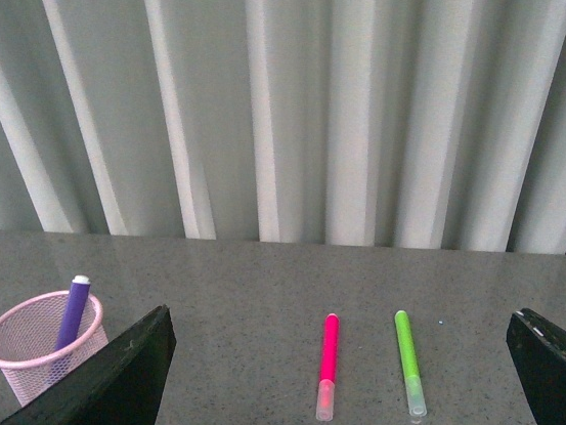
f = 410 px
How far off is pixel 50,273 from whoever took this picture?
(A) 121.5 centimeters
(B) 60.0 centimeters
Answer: (B) 60.0 centimeters
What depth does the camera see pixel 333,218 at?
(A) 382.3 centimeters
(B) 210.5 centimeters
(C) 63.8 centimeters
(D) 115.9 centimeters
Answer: (C) 63.8 centimeters
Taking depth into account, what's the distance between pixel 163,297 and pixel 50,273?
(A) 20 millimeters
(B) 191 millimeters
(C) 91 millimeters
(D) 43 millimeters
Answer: (B) 191 millimeters
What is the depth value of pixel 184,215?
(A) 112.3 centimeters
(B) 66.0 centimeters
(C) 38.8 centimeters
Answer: (B) 66.0 centimeters
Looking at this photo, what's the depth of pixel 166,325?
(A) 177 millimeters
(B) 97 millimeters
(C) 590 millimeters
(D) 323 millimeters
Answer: (B) 97 millimeters
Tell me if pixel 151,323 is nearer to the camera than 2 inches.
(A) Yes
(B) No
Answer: (B) No
